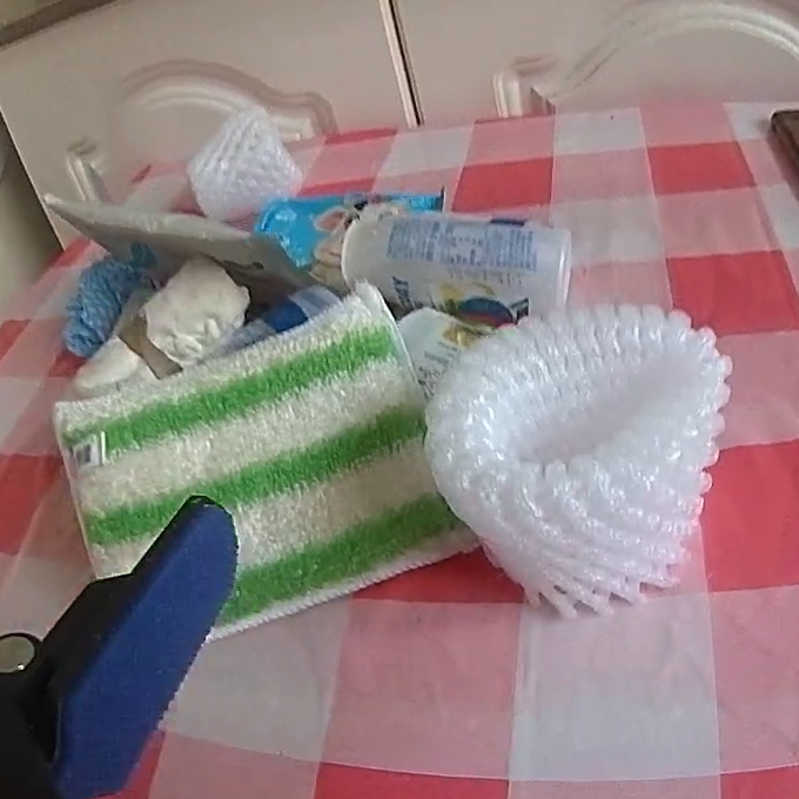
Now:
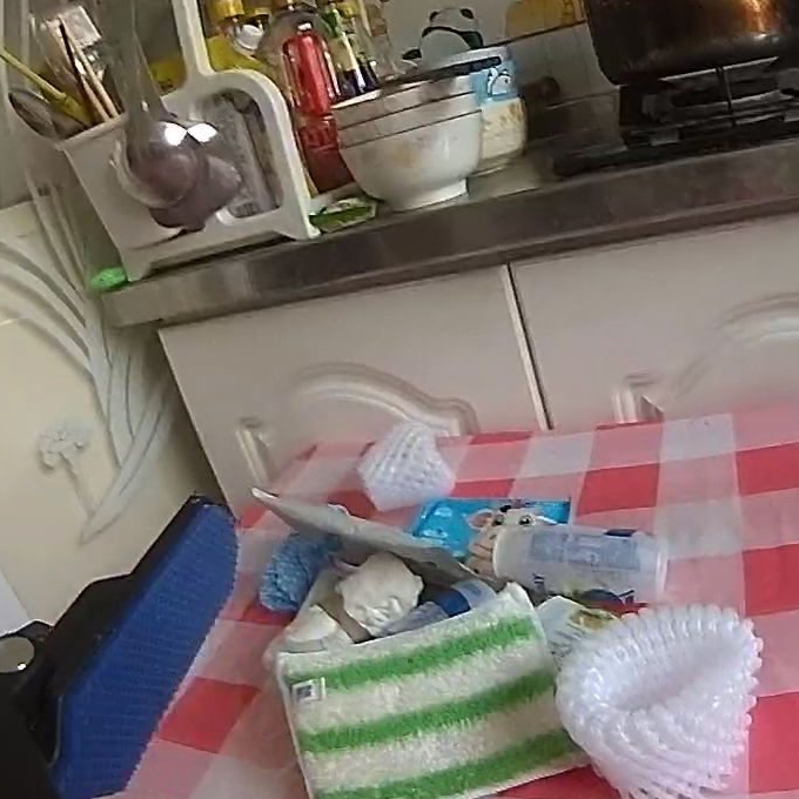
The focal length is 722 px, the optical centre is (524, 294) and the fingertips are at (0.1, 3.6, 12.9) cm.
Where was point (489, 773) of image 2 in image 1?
[338, 564]
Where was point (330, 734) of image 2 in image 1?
[122, 516]
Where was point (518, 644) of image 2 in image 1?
[372, 369]
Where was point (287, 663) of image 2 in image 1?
[66, 415]
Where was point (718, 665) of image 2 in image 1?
[669, 396]
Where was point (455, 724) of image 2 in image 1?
[287, 491]
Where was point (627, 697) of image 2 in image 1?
[532, 445]
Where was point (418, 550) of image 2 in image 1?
[241, 247]
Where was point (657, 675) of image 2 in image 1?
[573, 409]
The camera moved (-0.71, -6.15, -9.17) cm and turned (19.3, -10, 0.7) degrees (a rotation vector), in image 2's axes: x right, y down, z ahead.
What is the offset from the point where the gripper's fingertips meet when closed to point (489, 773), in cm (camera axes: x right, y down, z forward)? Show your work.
Same point in image 1: (338, 564)
Lens distortion: too large to triangulate
Estimated depth ≈ 26.6 cm
Right of the camera ≈ -1.5 cm
Down from the camera ≈ 21.1 cm
Offset = (right, down, depth) − fingertips = (-1.5, 21.1, 26.6) − (0.1, 3.6, 12.9) = (-1.6, 17.5, 13.7) cm
Between the fingers? no
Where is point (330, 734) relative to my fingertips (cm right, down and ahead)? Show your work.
Same point in image 1: (122, 516)
Lens distortion: too large to triangulate
Estimated depth ≈ 27.6 cm
Right of the camera ≈ -8.8 cm
Down from the camera ≈ 20.1 cm
Offset = (right, down, depth) − fingertips = (-8.8, 20.1, 27.6) − (0.1, 3.6, 12.9) = (-8.9, 16.5, 14.7) cm
Between the fingers? no
